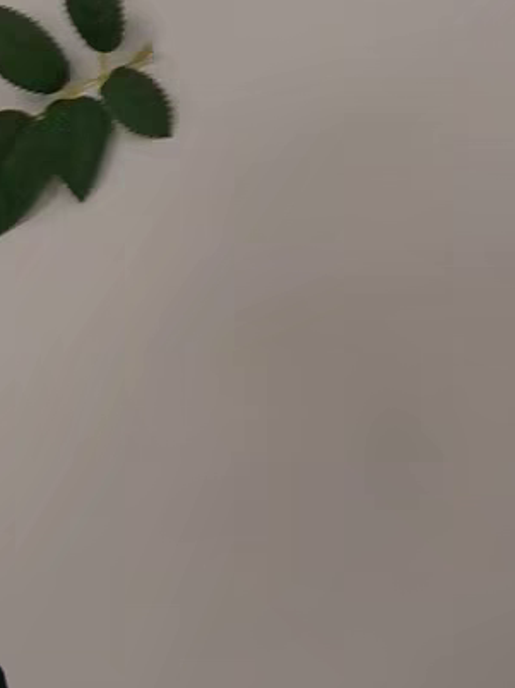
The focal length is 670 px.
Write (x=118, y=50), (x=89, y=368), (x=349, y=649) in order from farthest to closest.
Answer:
(x=118, y=50), (x=89, y=368), (x=349, y=649)

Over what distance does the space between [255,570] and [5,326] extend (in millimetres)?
159

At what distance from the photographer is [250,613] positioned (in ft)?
0.848

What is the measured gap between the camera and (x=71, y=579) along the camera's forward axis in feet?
0.898

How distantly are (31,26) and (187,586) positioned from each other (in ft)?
0.908

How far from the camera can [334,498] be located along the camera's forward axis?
0.880 ft

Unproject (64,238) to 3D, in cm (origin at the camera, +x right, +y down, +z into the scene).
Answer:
(-9.1, -5.0, 32.8)

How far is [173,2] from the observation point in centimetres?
36.9

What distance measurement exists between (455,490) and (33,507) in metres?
0.174

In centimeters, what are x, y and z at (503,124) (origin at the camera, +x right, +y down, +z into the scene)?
(11.8, -10.6, 31.4)

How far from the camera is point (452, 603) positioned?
0.248 metres

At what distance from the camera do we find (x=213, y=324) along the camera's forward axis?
30.2cm

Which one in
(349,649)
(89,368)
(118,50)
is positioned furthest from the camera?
(118,50)

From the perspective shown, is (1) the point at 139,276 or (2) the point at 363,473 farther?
(1) the point at 139,276

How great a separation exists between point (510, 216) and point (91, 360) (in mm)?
200

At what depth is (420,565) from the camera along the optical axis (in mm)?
255

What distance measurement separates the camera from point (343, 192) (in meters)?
0.315

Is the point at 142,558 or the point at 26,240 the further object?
the point at 26,240

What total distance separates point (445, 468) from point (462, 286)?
0.265 feet

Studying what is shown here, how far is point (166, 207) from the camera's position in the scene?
32.6 cm

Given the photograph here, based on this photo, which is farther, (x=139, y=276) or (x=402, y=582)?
(x=139, y=276)

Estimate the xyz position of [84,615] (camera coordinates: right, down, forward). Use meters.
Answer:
(-0.068, 0.107, 0.268)
